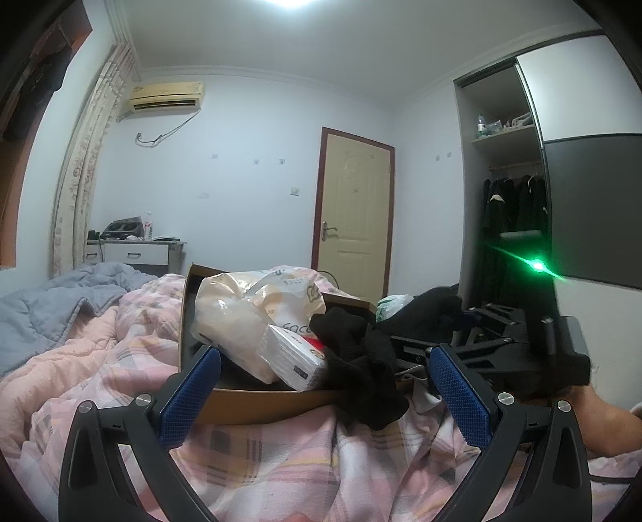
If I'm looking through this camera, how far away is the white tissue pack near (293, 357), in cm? 14.6 cm.
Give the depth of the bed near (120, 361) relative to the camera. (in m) The camera is 0.136 m from the bed near (120, 361).
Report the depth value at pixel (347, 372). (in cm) Roughly 12.9 cm from the viewpoint.
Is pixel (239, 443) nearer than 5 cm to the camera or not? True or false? False
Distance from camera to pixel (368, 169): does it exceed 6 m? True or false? False
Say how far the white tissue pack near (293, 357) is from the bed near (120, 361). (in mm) Best guess: 142 mm.
